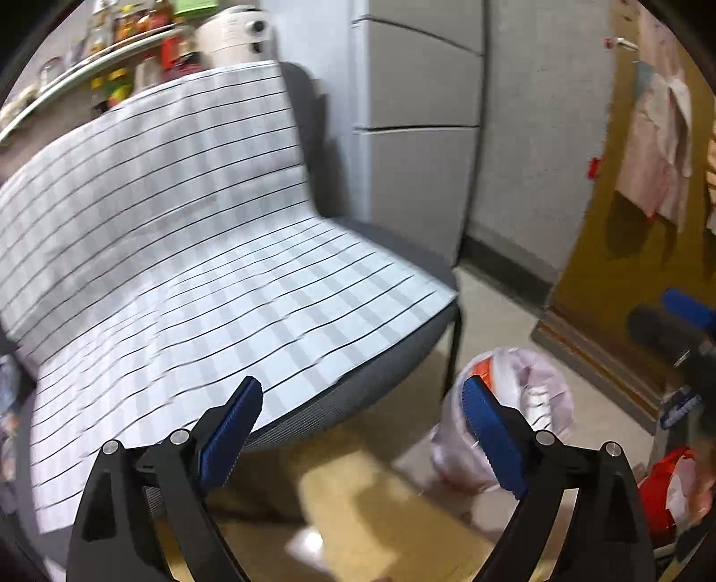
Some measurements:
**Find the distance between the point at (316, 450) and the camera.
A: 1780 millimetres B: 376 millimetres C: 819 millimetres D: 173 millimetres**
B

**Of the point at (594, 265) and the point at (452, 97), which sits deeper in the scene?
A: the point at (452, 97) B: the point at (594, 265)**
B

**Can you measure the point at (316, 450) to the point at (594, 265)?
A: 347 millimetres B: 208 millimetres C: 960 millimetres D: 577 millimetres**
C

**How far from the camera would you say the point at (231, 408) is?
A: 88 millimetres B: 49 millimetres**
A

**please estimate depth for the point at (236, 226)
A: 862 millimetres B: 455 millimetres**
B

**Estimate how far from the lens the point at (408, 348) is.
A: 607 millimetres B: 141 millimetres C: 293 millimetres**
C

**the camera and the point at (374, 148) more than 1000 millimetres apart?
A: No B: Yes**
A

